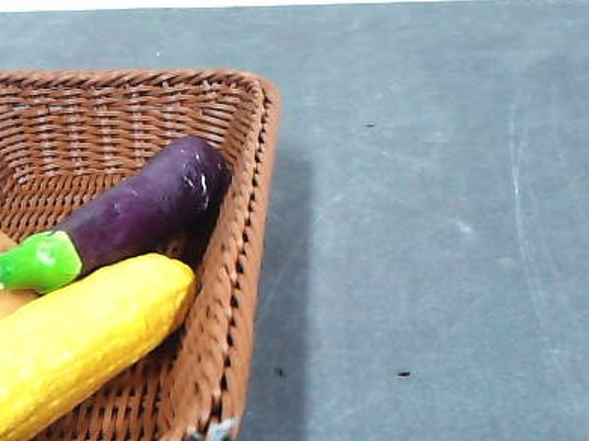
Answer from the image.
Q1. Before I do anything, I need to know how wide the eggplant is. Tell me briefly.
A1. Around 0.028 meters, I'd say.

